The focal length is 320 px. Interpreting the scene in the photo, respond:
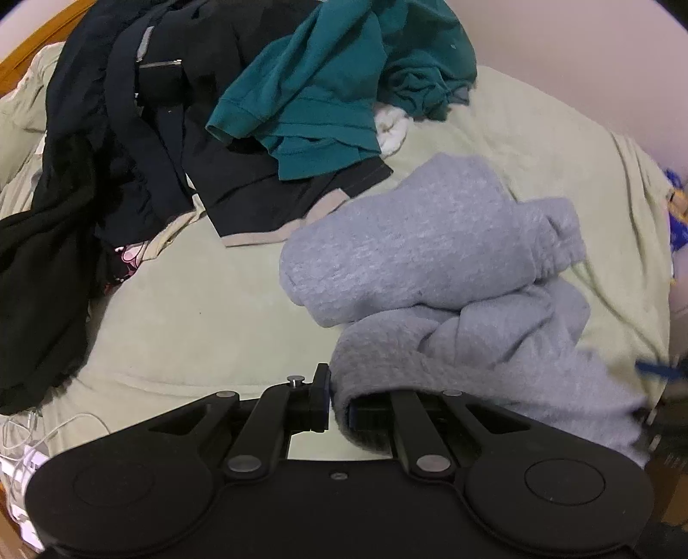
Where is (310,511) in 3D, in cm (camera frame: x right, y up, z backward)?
(-0.5, -3.8, -4.9)

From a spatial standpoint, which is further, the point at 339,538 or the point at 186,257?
the point at 186,257

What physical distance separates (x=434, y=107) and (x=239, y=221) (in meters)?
0.400

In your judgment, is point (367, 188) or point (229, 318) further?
point (367, 188)

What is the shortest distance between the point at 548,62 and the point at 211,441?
0.946 metres

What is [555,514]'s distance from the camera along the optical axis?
3.9 cm

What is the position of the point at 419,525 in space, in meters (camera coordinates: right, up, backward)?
(0.014, -0.039, -0.045)

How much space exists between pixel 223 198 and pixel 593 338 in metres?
0.557

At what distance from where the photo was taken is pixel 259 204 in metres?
0.426

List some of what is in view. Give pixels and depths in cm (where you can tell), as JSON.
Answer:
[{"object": "beige hem band", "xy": [266, 236]}, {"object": "soft grey fleece garment", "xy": [430, 258]}, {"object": "pale green bedsheet", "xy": [193, 309], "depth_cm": 39.8}, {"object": "white cable", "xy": [22, 438]}]

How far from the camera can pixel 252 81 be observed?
0.349m

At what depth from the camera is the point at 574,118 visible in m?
0.525

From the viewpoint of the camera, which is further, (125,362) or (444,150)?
(444,150)

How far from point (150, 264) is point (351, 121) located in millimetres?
379

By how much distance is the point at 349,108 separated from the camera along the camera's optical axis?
0.427 metres

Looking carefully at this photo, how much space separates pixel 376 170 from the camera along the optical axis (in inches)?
17.95

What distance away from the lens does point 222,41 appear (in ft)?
1.028

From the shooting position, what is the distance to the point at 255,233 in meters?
0.425
